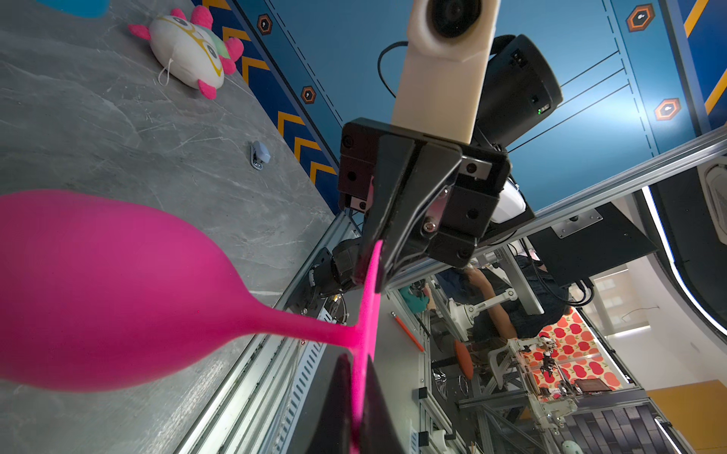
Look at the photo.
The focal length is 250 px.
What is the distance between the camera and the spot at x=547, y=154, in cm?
64.3 cm
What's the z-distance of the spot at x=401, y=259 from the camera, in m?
0.127 m
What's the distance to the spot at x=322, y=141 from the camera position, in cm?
76.8 cm
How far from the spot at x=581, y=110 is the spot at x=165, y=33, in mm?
863 mm
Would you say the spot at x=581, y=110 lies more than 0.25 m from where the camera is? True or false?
true
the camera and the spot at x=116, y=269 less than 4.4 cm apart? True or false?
false
